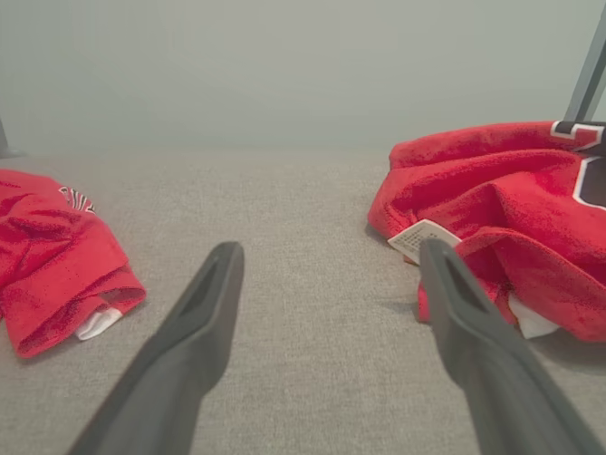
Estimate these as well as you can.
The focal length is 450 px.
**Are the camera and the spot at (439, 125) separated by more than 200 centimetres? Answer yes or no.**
No

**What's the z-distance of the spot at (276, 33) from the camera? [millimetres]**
~648 millimetres

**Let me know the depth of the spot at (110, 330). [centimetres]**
~24.2 centimetres

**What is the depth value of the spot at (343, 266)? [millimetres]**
~287 millimetres

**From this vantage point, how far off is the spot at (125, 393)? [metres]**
~0.069 metres

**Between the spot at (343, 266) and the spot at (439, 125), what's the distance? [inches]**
~22.2 inches

